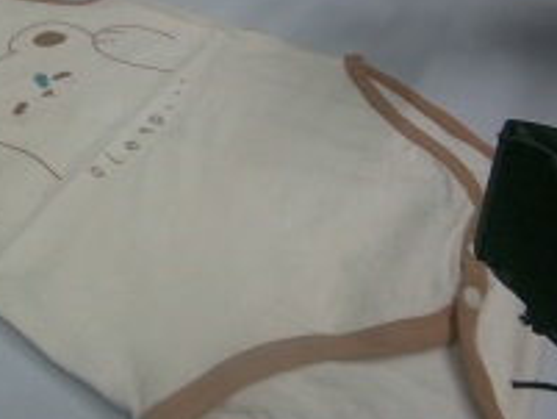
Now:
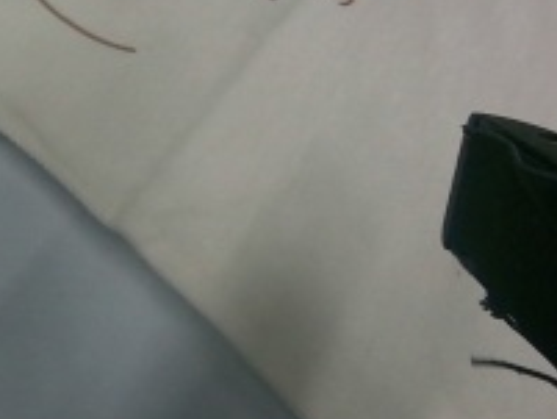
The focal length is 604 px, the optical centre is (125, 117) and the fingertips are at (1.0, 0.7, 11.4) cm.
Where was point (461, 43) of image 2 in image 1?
[158, 188]
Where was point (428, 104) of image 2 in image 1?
[136, 219]
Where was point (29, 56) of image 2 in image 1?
out of view
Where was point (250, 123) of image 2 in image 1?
[40, 238]
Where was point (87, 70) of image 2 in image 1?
out of view
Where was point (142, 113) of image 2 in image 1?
out of view
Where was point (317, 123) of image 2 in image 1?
[75, 234]
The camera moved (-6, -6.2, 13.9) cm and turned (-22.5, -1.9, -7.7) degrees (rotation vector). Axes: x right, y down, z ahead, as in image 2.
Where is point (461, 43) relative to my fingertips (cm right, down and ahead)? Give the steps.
Same point in image 1: (158, 188)
Lens distortion: small
Without the rotation = (158, 188) rotated by (22.5, 1.9, 7.7) degrees = (186, -48)
Parallax in x = 186 − 461 = -275 px
Pixels from centre = 186 − 125 = 61 px
Depth = (focal length × move right − pixels from centre × move ahead) / parallax = (604 × (-6) − 61 × 13.9) / (-275) = (-3624 − 847.9) / (-275) = -4471.9 / (-275) = 16.3 cm
Right of the camera = (x − centre x) × depth / focal length = (461 − 125) × 16.3 / 604 = 9.1 cm
Down from the camera = (y − centre y) × depth / focal length = (43 − 117) × 16.3 / 604 = -2.0 cm
From the fingertips = (right, down, depth) − fingertips = (9.1, -2.0, 16.3) − (1.0, 0.7, 11.4) = (8.1, -2.7, 4.9) cm
Would the fingertips close on that exact spot? no
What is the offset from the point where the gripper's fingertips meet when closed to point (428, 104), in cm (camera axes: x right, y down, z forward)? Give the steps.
Same point in image 1: (136, 219)
Lens distortion: small
Without the rotation = (136, 219) rotated by (22.5, 1.9, 7.7) degrees = (159, -19)
Parallax in x = 159 − 428 = -269 px
Pixels from centre = 159 − 125 = 34 px
Depth = (focal length × move right − pixels from centre × move ahead) / parallax = (604 × (-6) − 34 × 13.9) / (-269) = (-3624 − 472.6) / (-269) = -4096.6 / (-269) = 15.2 cm
Right of the camera = (x − centre x) × depth / focal length = (428 − 125) × 15.2 / 604 = 7.6 cm
Down from the camera = (y − centre y) × depth / focal length = (104 − 117) × 15.2 / 604 = -0.3 cm
From the fingertips = (right, down, depth) − fingertips = (7.6, -0.3, 15.2) − (1.0, 0.7, 11.4) = (6.6, -1.0, 3.8) cm
Would the fingertips close on that exact spot? no
